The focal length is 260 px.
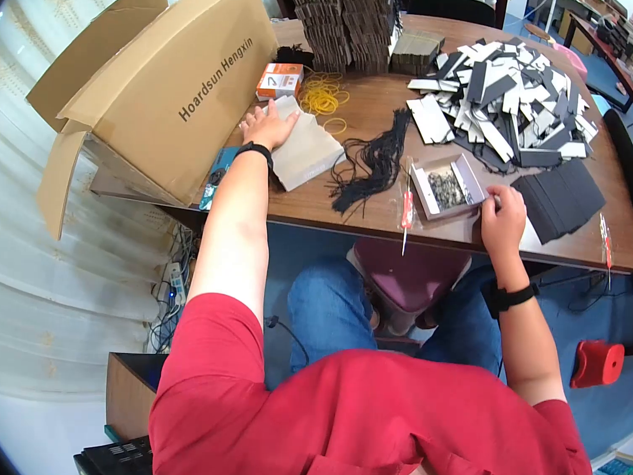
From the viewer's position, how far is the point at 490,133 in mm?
385

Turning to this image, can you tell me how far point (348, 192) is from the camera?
1.466 feet

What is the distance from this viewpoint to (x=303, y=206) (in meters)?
0.46

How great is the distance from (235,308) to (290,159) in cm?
32.9

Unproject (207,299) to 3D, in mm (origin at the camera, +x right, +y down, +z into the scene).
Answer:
(-98, 56, 215)

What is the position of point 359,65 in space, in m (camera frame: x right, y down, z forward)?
(0.104, -0.436, 0.547)

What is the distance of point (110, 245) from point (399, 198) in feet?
3.64

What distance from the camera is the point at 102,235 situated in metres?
0.82

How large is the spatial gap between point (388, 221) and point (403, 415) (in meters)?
0.30

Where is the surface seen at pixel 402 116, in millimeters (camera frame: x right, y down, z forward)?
(177, -251, 475)

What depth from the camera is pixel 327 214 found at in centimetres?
44.1

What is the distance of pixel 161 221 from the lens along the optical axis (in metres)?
1.21

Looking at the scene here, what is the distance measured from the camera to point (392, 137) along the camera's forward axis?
462 mm

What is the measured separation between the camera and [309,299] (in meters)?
0.53

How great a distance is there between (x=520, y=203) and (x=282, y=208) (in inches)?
16.20

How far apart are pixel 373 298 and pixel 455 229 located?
1.567 ft

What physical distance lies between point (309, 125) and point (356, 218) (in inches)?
8.37

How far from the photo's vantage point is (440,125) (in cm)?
43.6
